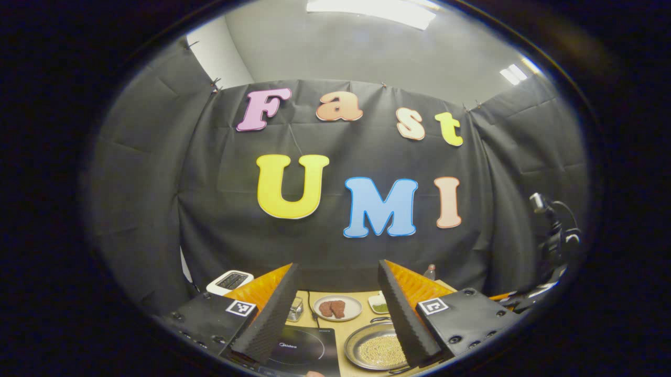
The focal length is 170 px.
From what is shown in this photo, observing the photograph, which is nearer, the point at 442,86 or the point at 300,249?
the point at 300,249

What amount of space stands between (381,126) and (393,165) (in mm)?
261

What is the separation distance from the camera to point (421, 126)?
866mm

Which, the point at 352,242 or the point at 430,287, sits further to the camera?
the point at 352,242

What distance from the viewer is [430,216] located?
78.3cm

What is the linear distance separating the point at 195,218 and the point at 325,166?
30.36 inches

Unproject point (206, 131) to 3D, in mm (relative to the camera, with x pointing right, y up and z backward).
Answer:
(-775, 411, -722)

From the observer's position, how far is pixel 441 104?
36.99 inches

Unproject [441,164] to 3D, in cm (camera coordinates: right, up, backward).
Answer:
(61.5, 17.7, -82.7)

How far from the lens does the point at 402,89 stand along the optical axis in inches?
36.95

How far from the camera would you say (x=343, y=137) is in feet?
2.693

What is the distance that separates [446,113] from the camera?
91.1 cm

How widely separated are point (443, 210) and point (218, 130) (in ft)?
4.563

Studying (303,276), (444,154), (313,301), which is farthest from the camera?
(444,154)

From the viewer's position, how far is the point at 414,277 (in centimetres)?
10.5

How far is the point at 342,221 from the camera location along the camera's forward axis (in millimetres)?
767

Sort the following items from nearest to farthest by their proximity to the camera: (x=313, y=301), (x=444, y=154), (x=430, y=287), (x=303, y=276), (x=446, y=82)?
(x=430, y=287), (x=313, y=301), (x=303, y=276), (x=444, y=154), (x=446, y=82)

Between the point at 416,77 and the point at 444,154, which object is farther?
the point at 416,77

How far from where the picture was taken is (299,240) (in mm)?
743

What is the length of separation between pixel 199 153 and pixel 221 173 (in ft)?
0.713

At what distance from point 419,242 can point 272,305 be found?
870 millimetres

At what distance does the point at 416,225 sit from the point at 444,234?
0.208 meters

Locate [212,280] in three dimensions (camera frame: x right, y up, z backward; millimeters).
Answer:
(-709, -581, -632)
